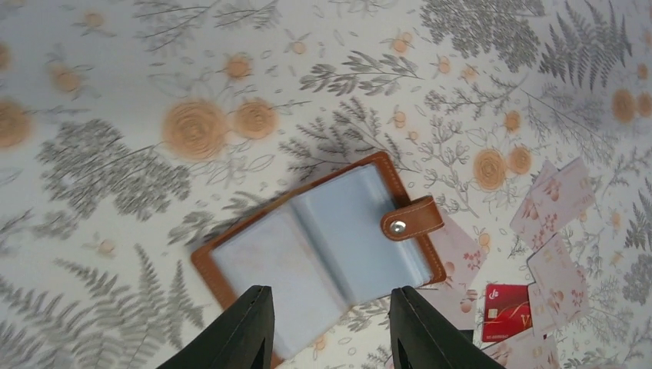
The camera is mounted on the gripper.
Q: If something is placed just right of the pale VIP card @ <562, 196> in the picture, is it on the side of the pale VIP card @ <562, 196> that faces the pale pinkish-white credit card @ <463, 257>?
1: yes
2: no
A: 2
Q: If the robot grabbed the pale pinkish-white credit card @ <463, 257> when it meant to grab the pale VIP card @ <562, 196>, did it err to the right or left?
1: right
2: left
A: 2
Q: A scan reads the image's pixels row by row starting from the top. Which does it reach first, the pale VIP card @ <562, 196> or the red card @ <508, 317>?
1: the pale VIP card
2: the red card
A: 1
